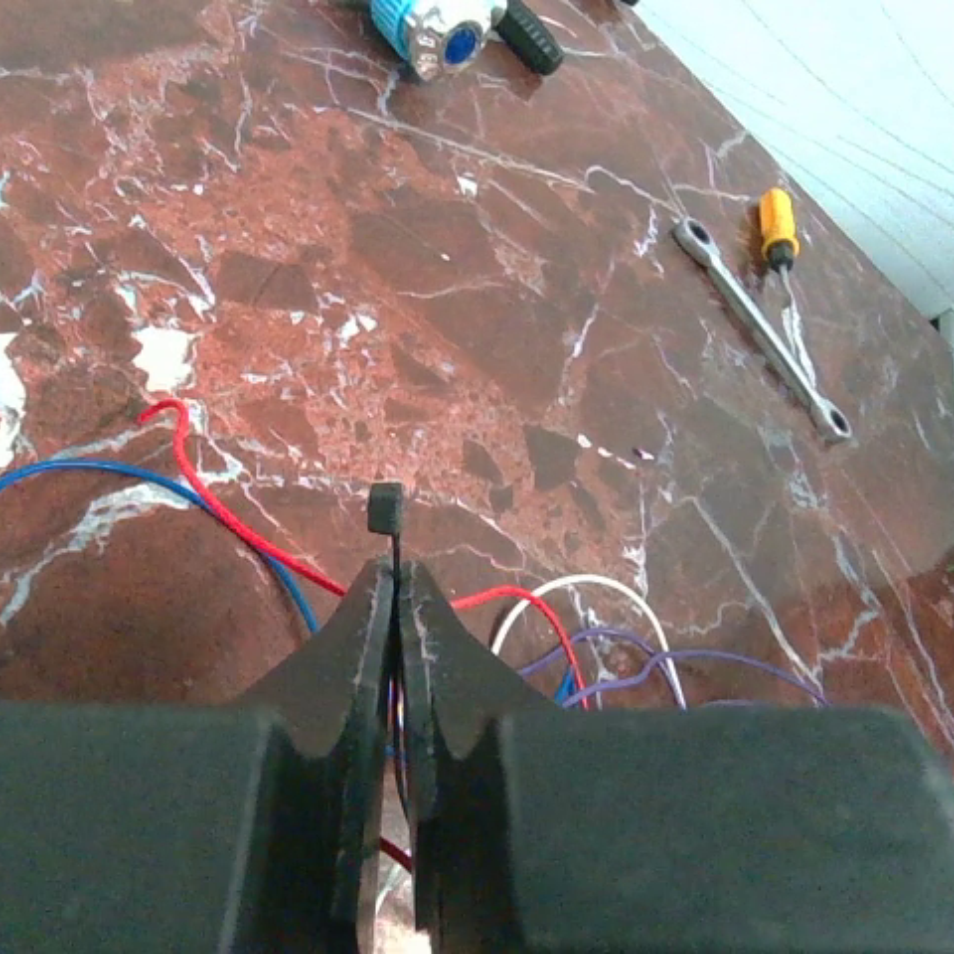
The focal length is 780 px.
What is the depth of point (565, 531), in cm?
24.4
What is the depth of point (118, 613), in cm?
15.8
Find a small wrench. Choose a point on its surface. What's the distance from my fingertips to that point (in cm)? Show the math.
Where the fingertips would meet: at (365, 573), depth ≈ 15.0 cm
Small wrench: at (694, 237), depth ≈ 39.1 cm
Forward = object depth - fingertip depth = 39.1 - 15.0 = 24.1 cm
Right of the fingertips ≈ 15.6 cm
Down from the fingertips ≈ -14.0 cm
Straight-line distance = √(forward² + right² + down²) = √(24.1² + 15.6² + (-14.0)²) = 31.9 cm
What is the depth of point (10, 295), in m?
0.180
